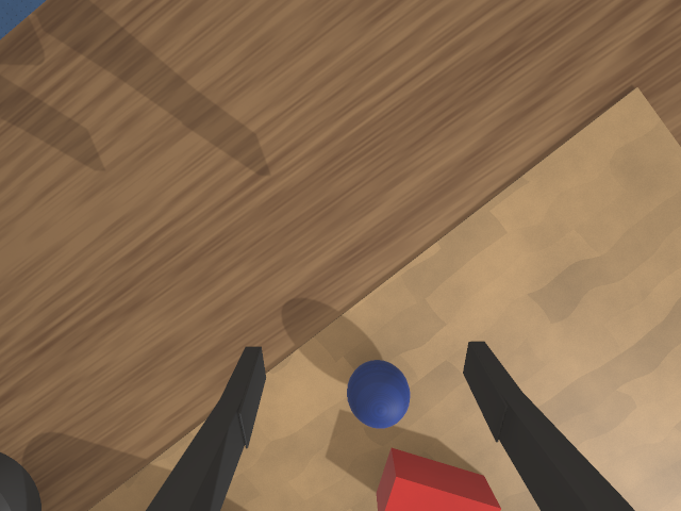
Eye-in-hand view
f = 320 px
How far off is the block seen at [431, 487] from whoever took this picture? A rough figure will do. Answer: 200 millimeters.
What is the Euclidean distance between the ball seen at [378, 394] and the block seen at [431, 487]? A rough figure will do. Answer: 76 millimeters.
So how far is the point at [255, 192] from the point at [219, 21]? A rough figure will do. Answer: 111 millimeters.
